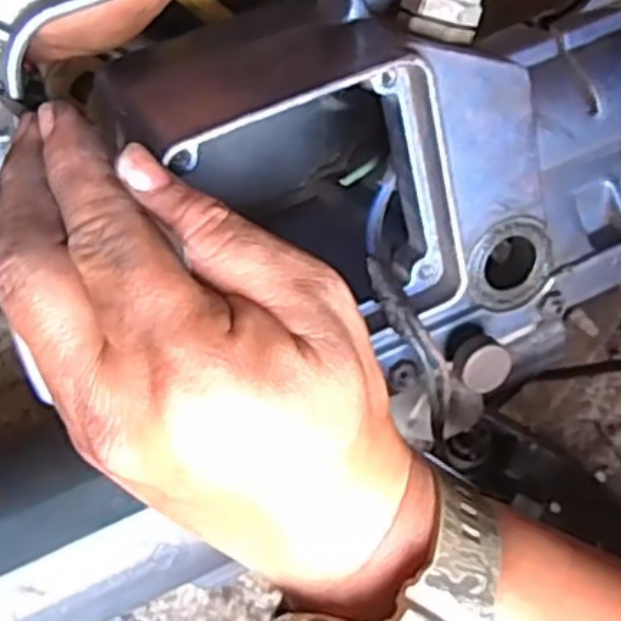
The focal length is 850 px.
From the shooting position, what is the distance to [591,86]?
327 mm

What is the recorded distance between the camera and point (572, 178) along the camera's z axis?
1.085 feet

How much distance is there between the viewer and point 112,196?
21.4 centimetres

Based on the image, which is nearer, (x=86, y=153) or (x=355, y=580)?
(x=86, y=153)

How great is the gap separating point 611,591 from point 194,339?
0.149 meters

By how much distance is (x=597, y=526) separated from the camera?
71.5 centimetres

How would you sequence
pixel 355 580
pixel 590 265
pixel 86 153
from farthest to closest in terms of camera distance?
1. pixel 590 265
2. pixel 355 580
3. pixel 86 153

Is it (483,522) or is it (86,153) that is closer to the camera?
(86,153)

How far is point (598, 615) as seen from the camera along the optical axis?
0.853ft

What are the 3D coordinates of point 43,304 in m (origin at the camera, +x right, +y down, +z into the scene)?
(-0.067, -0.002, 0.211)

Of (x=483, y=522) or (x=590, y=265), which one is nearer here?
(x=483, y=522)

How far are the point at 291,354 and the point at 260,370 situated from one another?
10 mm

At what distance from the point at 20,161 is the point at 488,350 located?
17.2cm

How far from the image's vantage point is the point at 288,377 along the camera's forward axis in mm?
211

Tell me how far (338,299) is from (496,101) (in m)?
0.102

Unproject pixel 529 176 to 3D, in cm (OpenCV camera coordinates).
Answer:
(7.7, -4.9, 30.5)

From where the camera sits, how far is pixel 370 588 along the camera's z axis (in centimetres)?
24.8

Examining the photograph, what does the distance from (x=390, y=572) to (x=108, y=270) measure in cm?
11.4

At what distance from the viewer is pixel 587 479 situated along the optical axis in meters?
0.733

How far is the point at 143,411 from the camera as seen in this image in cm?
20.4

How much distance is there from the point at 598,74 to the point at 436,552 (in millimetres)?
194

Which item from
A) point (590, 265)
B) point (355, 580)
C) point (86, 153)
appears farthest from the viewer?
point (590, 265)

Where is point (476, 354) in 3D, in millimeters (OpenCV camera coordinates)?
(57, 14, 307)
